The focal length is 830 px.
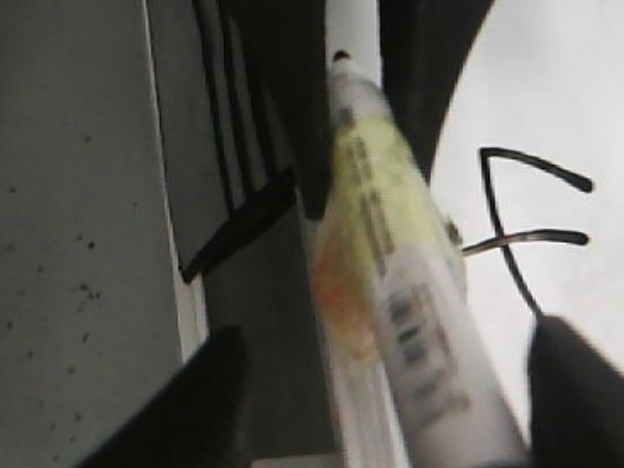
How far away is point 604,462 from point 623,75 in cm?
22.6

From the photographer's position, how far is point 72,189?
3.831 ft

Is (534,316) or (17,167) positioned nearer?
(534,316)

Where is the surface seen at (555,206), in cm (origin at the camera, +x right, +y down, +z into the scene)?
(8.7, -1.0, 29.0)

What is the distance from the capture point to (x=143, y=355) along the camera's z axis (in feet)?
3.757

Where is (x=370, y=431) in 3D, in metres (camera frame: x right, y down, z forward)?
(0.022, 0.073, 0.317)

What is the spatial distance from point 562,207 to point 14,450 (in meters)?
0.930

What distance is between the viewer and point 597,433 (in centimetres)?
8.6

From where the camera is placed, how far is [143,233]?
3.886 feet

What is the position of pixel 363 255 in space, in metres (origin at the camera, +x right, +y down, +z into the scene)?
(0.008, 0.003, 0.135)

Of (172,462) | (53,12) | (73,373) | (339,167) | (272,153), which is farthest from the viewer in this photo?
(53,12)

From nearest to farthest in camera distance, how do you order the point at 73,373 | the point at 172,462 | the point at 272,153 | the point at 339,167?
the point at 172,462
the point at 339,167
the point at 272,153
the point at 73,373

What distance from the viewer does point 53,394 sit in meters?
1.097

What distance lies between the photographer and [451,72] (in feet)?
0.529

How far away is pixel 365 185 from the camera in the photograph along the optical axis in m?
0.149

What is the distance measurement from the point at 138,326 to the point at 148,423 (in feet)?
3.571

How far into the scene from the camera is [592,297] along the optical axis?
280 mm

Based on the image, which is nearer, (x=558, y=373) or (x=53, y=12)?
(x=558, y=373)

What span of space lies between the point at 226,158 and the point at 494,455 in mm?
470

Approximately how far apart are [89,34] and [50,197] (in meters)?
0.250

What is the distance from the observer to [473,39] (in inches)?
6.16

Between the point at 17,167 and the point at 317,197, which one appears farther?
the point at 17,167

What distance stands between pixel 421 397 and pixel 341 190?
2.16 inches
